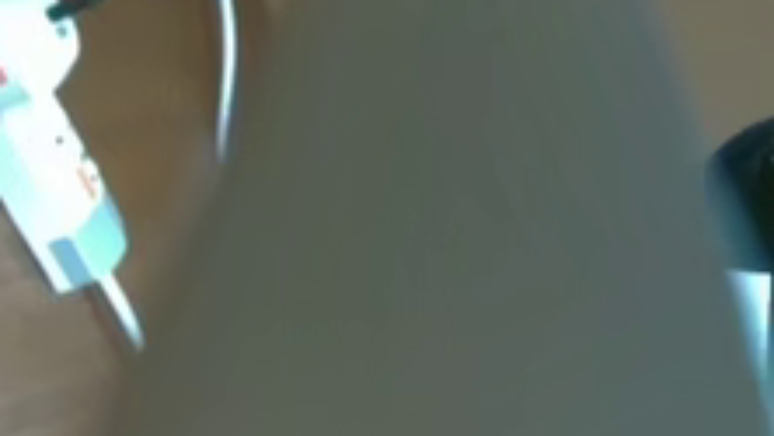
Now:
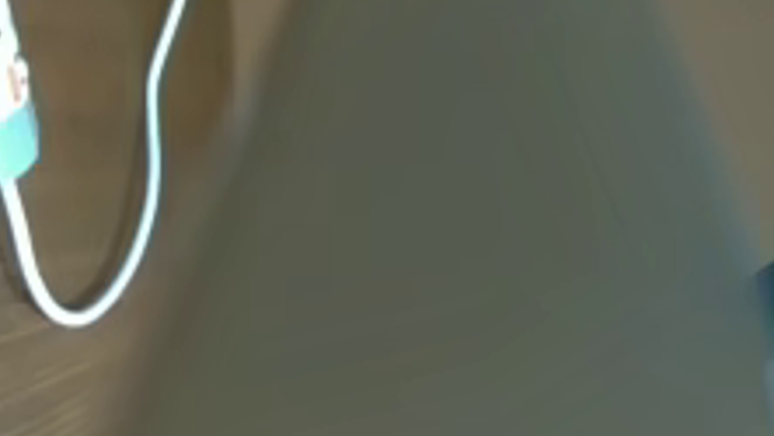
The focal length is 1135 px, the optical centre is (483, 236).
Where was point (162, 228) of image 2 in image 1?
hidden
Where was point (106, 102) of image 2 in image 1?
[169, 177]
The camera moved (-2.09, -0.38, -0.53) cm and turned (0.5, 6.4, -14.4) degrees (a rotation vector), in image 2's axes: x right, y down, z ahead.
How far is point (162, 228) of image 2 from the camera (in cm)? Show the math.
Match in image 1: hidden, so can't triangulate
Depth by eye ≈ 80.8 cm
